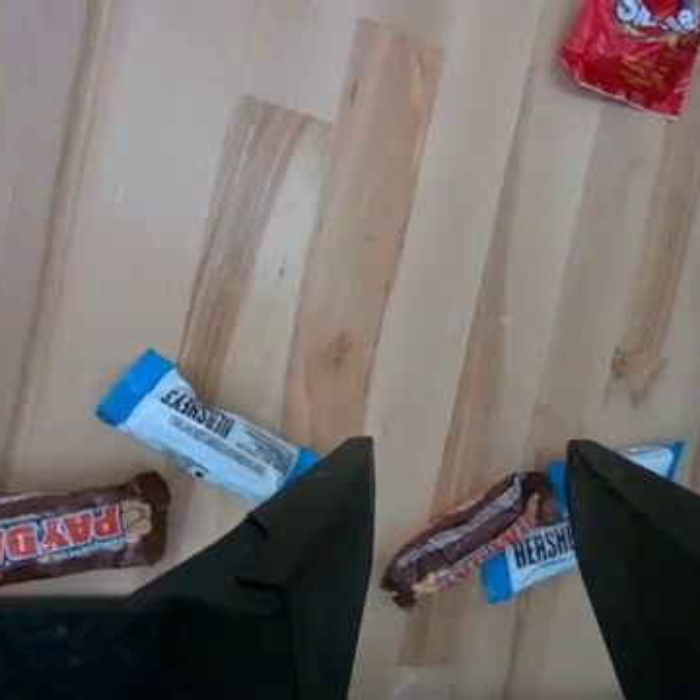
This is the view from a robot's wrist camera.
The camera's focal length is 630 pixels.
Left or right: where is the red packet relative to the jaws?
Right.

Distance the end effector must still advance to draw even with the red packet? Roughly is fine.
Approximately 25 cm.

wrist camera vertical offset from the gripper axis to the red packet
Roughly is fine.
Up: 9 cm.

